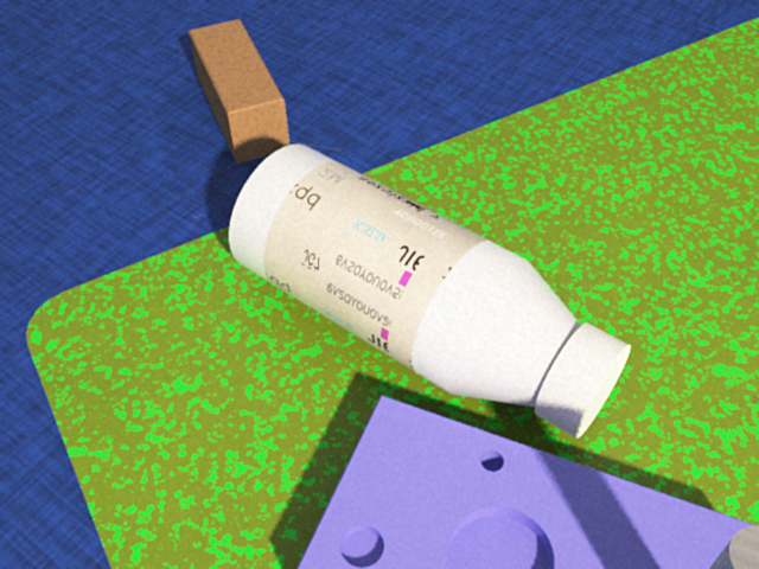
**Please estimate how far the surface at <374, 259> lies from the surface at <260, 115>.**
10.6 cm

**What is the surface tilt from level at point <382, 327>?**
78 deg

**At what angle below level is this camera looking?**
50 deg

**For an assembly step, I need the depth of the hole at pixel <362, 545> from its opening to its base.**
0.4 cm

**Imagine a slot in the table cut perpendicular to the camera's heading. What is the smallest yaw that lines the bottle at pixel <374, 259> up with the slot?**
37 deg

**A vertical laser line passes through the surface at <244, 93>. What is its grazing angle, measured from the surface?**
90 deg

